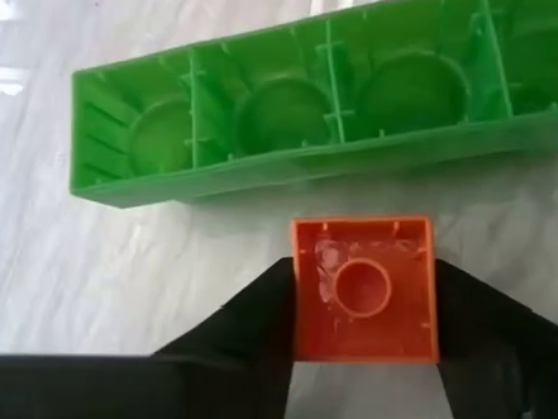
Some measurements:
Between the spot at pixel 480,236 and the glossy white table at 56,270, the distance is 13.1 cm.
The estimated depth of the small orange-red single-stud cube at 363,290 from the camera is 9.0 cm.
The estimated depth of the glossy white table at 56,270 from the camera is 13.9 cm.
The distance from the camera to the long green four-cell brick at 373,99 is 10.0 cm.
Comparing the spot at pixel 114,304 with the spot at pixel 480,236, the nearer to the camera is the spot at pixel 480,236.
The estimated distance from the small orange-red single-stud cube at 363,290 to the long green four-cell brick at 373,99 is 4.6 cm.
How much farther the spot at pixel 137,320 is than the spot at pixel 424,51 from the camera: 3.4 cm.
